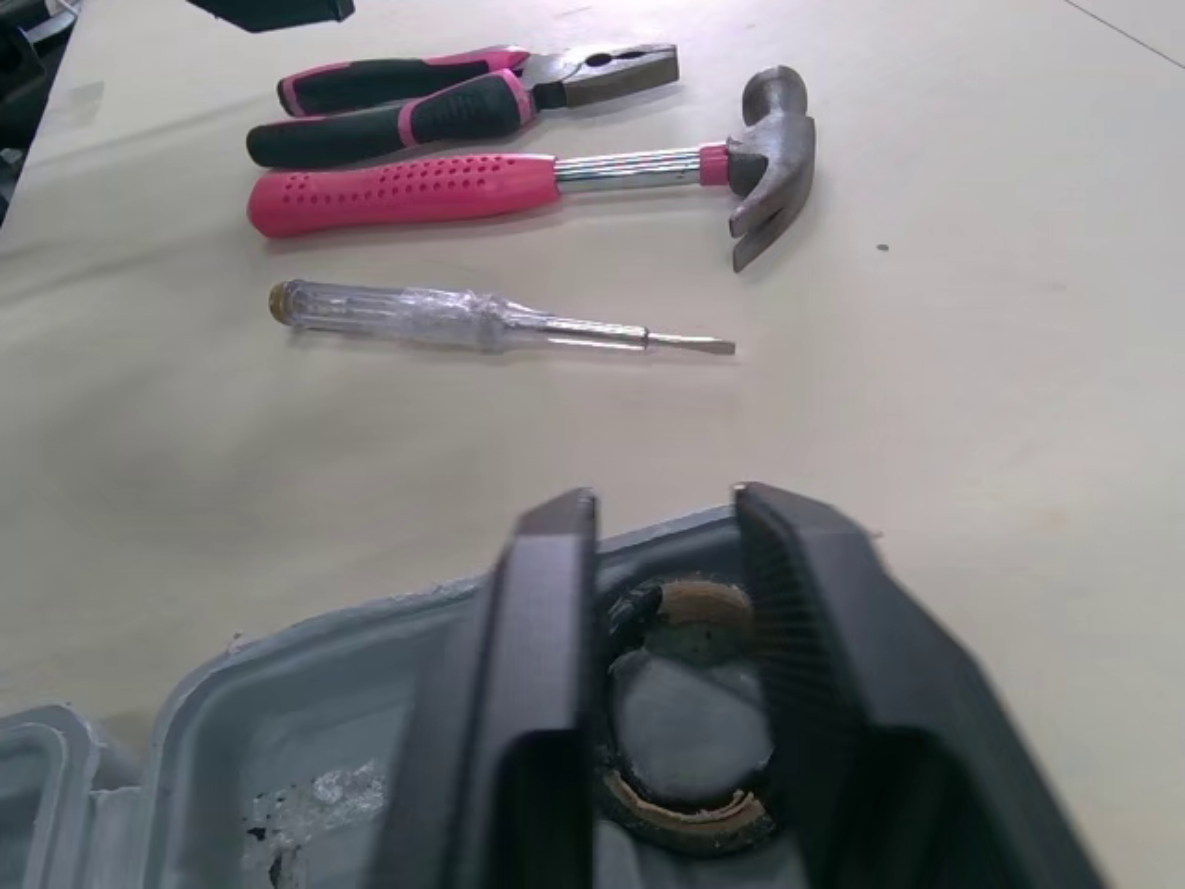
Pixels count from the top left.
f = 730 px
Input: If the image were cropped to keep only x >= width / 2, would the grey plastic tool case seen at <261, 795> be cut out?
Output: Yes
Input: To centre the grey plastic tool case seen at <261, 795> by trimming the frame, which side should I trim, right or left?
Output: Right
